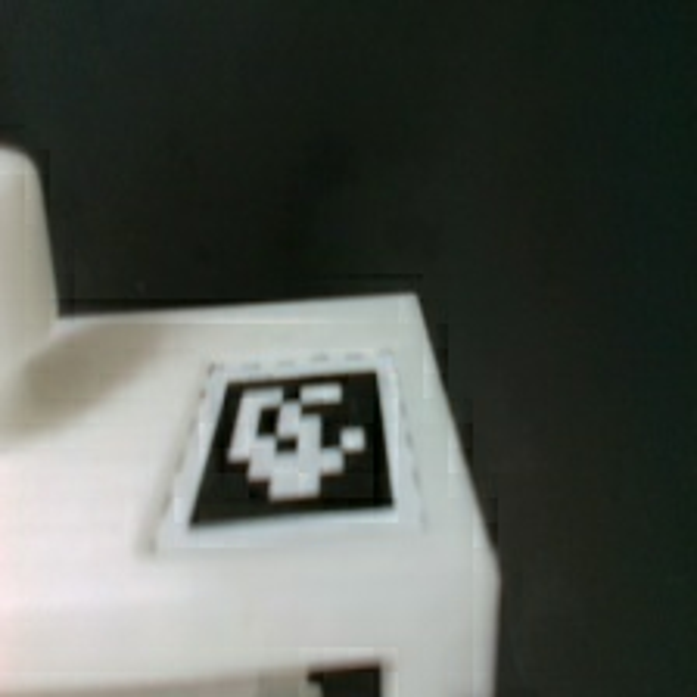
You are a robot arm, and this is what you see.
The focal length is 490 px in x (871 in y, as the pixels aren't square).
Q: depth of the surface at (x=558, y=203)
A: 12.9 centimetres
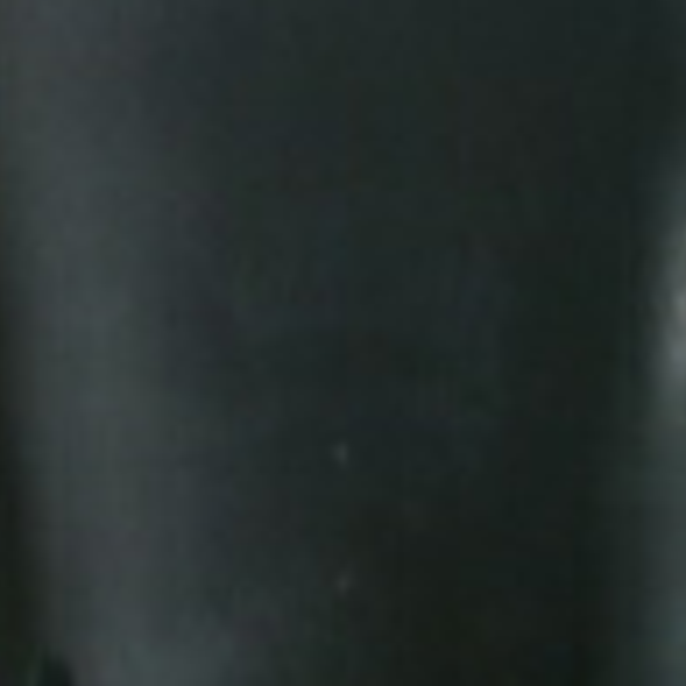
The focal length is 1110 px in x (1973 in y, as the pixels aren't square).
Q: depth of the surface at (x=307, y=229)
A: 13.1 centimetres
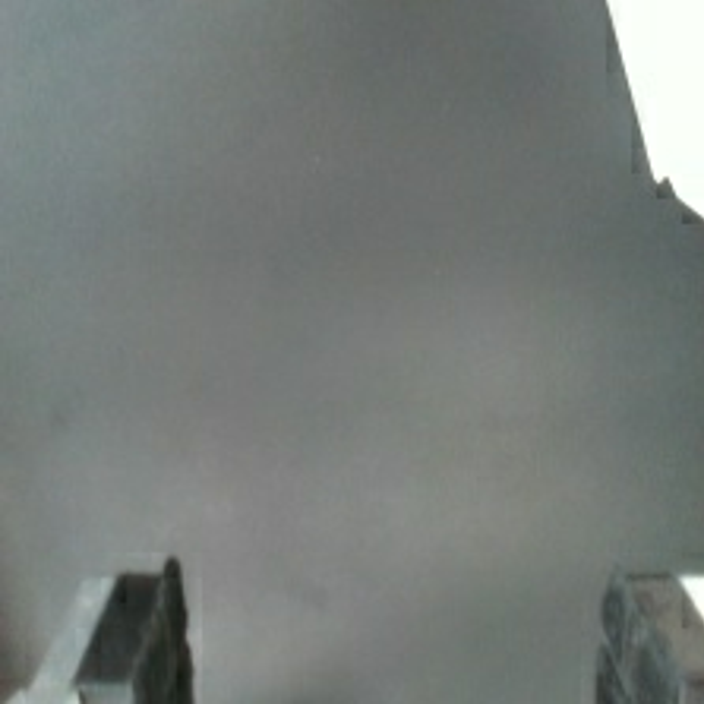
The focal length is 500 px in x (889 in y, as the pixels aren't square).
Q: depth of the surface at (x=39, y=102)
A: 12.9 centimetres
